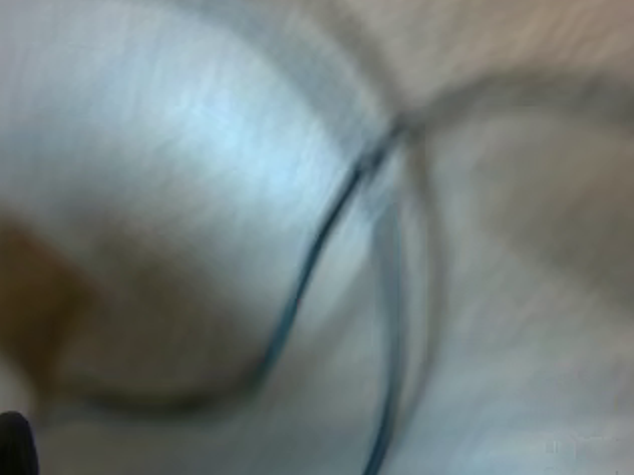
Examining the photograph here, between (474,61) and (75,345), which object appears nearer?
(474,61)

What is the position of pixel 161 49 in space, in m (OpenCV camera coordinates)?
(-0.044, -0.054, 0.186)

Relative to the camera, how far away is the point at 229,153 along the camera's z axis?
0.184m

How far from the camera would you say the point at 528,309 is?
0.507 feet

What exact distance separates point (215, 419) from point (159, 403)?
0.023m

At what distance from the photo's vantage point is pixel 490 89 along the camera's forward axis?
0.145 m

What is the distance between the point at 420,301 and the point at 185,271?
76 mm

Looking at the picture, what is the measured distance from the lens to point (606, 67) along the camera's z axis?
13.2 cm

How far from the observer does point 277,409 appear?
200 mm

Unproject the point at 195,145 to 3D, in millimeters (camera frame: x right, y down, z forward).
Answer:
(-35, -27, 189)

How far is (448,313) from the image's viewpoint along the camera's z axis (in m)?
0.165

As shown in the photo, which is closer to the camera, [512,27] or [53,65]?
[512,27]

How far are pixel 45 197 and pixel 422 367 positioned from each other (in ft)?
0.456

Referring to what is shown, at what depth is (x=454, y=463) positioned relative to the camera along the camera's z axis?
176 mm

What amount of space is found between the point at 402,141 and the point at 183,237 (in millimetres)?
78

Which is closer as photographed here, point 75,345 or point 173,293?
point 173,293

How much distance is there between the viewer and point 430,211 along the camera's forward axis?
0.160 m

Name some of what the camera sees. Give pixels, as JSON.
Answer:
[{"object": "cable", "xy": [396, 317]}]
